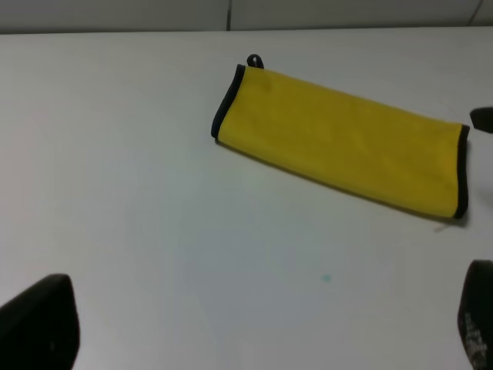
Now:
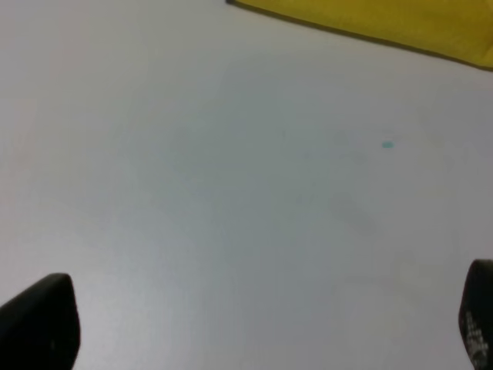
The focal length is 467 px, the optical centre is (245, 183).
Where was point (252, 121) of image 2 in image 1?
[223, 249]
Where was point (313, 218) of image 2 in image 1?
[264, 349]
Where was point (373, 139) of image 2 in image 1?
[322, 283]
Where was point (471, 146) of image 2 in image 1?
[400, 304]
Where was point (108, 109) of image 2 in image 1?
[98, 215]
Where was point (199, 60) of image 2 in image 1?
[186, 185]
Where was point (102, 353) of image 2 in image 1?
out of view
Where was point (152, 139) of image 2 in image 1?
[133, 250]
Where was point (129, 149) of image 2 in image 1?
[110, 256]
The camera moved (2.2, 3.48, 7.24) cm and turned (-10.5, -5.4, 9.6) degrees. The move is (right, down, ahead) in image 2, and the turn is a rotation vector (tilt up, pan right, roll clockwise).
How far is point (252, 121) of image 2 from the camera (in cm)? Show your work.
Match in image 1: (223, 249)
Lens distortion: small
Corrected for the turn = (223, 249) rotated by (10.5, 5.4, -9.6) degrees = (271, 162)
Disparity in y = 162 − 121 = 41 px
Pixels from centre = 162 − 183 = -21 px
Depth = (focal length × move down − pixels from centre × move ahead) / disparity = (467 × 3.48 − (-21) × 7.24) / 41 = (1625.16 − (-152.04)) / 41 = 1777.2 / 41 = 43.3 cm
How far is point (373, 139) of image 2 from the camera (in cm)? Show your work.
Match in image 1: (322, 283)
Lens distortion: small
Corrected for the turn = (322, 283) rotated by (10.5, 5.4, -9.6) degrees = (375, 180)
Disparity in y = 180 − 139 = 41 px
Pixels from centre = 180 − 183 = -3 px
Depth = (focal length × move down − pixels from centre × move ahead) / disparity = (467 × 3.48 − (-3) × 7.24) / 41 = (1625.16 − (-21.72)) / 41 = 1646.88 / 41 = 40.2 cm
